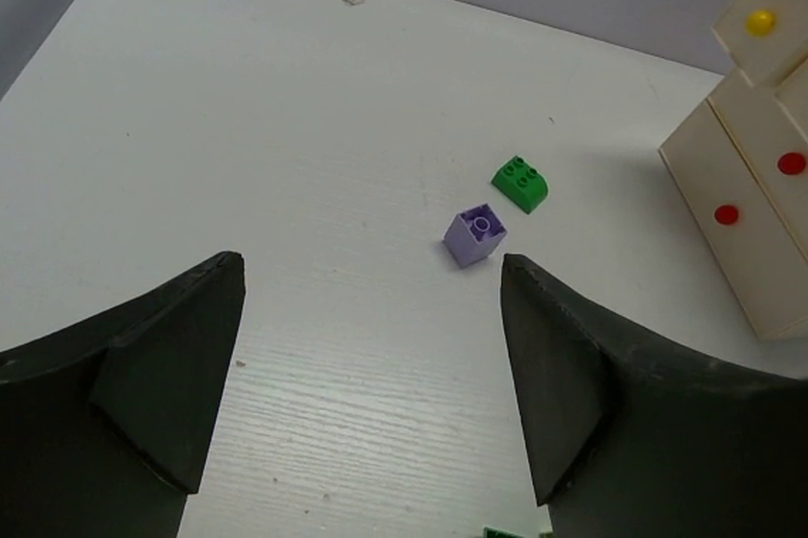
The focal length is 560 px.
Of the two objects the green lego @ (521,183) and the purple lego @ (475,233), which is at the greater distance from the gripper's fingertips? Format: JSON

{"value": "green lego"}

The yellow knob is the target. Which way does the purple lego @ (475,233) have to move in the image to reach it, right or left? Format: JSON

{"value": "right"}

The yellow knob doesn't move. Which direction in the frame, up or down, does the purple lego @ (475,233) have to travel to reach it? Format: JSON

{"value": "up"}

